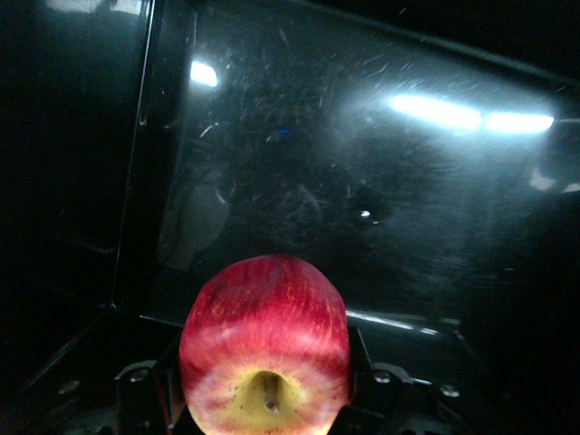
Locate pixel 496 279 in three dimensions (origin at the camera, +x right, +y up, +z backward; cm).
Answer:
(13.7, -3.9, -23.4)

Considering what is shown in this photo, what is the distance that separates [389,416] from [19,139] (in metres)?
0.157

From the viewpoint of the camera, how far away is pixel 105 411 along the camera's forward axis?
10.3 centimetres

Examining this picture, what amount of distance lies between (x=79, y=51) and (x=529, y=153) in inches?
9.64

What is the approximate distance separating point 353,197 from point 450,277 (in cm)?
8.7

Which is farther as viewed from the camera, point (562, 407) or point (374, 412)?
point (562, 407)

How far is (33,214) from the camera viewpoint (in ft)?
0.489

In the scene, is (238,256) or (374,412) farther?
(238,256)

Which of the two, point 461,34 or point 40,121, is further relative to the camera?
point 461,34

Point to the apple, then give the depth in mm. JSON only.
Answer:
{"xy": [265, 340], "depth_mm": 119}

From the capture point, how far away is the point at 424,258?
231mm

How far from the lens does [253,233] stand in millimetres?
229

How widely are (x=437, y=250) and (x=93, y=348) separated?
22.5 cm

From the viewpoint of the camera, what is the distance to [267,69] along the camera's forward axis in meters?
0.201

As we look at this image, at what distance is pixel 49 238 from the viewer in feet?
0.534

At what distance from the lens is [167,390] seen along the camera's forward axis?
0.396 feet

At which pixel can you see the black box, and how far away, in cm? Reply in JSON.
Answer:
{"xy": [381, 181], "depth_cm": 21.8}

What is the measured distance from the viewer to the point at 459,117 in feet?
0.676

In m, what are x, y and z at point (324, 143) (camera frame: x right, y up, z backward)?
(0.019, 0.047, -0.212)
